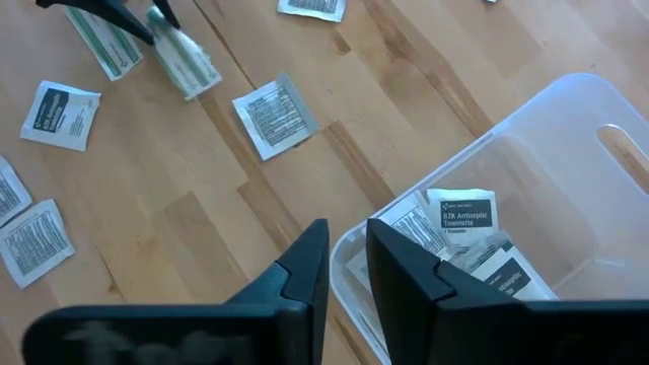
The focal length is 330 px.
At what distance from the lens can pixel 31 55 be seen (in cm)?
28.5

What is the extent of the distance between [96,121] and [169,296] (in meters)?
0.158

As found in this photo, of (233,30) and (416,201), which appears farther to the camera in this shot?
(233,30)

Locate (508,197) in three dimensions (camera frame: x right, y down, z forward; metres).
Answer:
(0.145, 0.013, 0.257)

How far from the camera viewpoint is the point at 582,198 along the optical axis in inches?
9.97

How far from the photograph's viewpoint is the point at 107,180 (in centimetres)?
26.7

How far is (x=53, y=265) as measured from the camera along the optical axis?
258 mm

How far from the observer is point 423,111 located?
26.9 centimetres

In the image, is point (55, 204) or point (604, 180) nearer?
point (604, 180)

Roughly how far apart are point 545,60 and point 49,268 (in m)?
0.435

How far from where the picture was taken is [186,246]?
0.849 ft

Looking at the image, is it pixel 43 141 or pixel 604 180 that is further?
pixel 43 141

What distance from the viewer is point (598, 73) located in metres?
0.270

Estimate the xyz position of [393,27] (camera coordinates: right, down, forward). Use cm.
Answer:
(6.0, -13.0, 28.0)

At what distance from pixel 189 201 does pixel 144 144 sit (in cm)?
6.2

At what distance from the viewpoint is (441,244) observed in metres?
0.237
